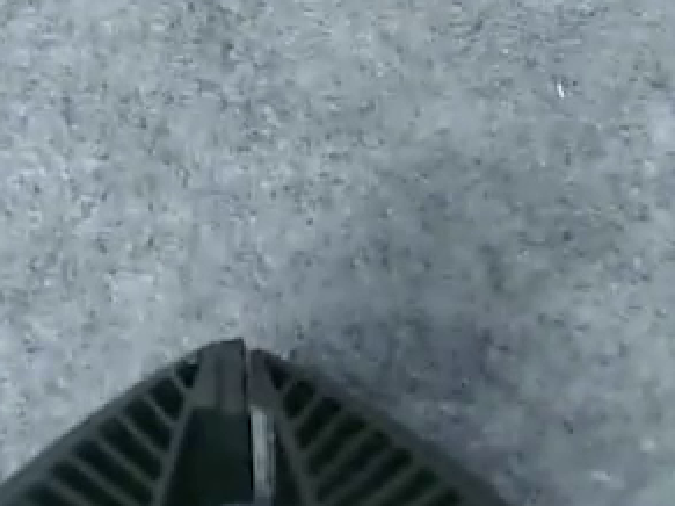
Q1. Which of the two, the spot at x=207, y=442 or the spot at x=311, y=240, is further from the camera?
A1. spot at x=311, y=240

Q2. distance camera the spot at x=288, y=356
Answer in mm. Digits only.
A2. 185

Q3. Tell me which of the spot at x=300, y=483 and the spot at x=571, y=152 is more distant from the lens.
A3. spot at x=571, y=152

Q4. Estimate the camera's range to the spot at x=209, y=460. Answer in mm. Digits only.
A4. 118

Q5. How far away from the viewer does the spot at x=142, y=107 sit? Answer in mm. Digits only.
A5. 205

